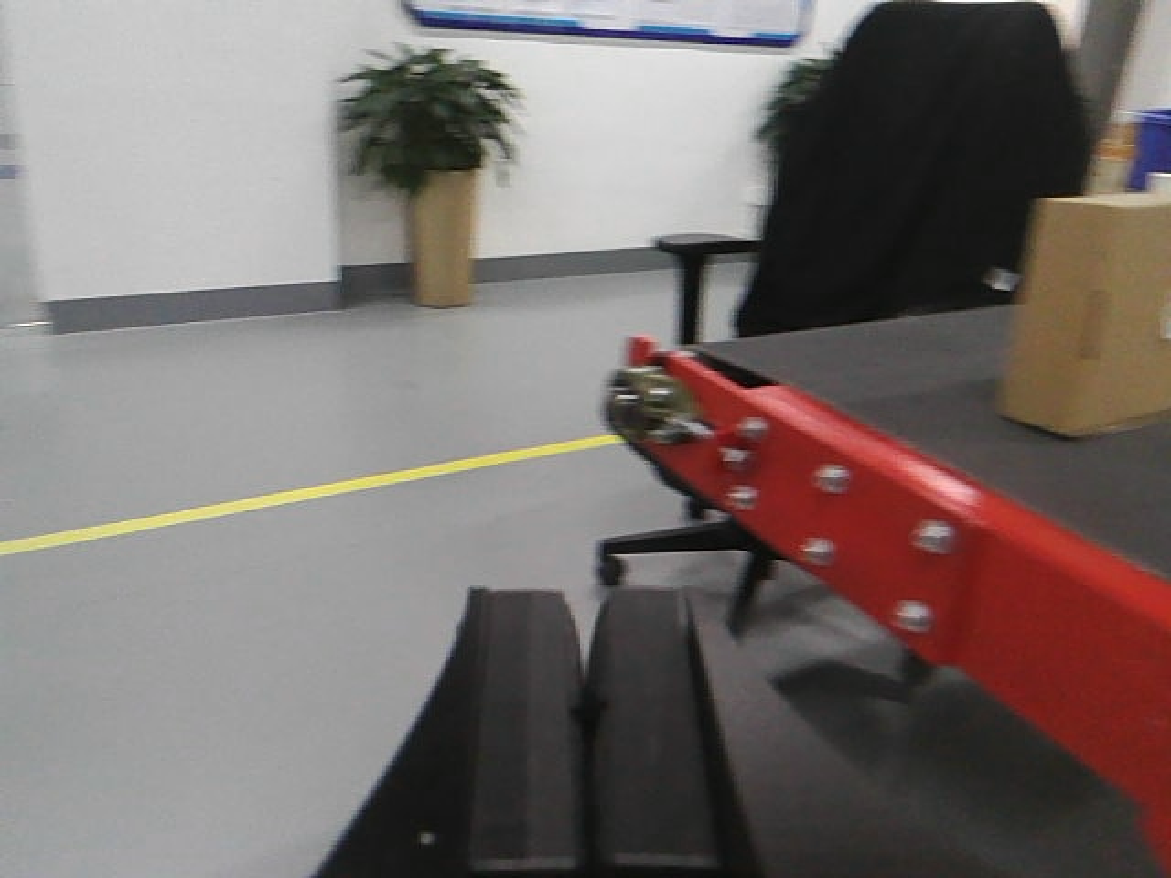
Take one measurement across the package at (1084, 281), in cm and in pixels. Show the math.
True size ≈ 18.9 cm
Edge pixels: (1084, 196), (1084, 436)
Apparent size = 436 - 196 = 240 px
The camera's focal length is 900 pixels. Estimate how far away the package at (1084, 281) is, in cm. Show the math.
Depth = focal length * true size / apparent size = 900 * 18.9 / 240 = 70.9 cm
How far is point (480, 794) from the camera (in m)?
0.082
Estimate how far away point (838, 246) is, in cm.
166.3
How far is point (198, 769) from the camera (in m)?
1.339
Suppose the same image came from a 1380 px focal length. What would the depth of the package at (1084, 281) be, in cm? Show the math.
Depth = focal length * true size / apparent size = 1380 * 18.9 / 240 = 108.7 cm
